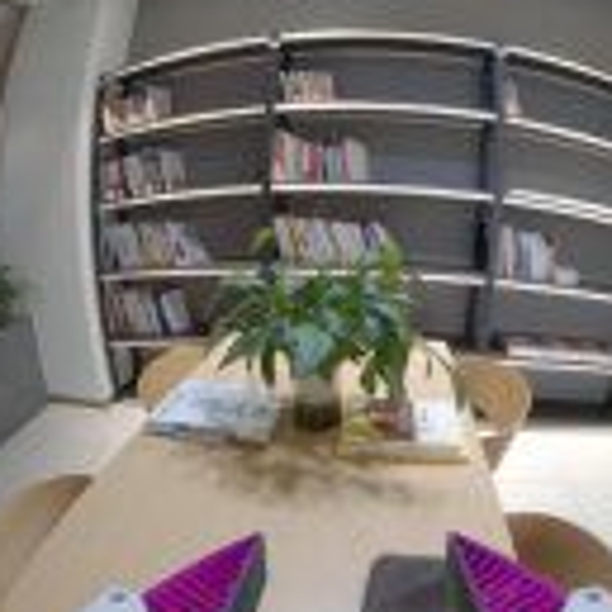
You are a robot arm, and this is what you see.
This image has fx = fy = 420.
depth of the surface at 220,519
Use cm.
53.6 cm

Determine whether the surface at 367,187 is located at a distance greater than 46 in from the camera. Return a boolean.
true

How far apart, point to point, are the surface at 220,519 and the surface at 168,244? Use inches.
76.6 in

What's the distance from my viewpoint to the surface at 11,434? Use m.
2.059 m

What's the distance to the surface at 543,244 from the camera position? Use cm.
188.7 cm

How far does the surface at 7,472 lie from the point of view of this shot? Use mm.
1707 mm

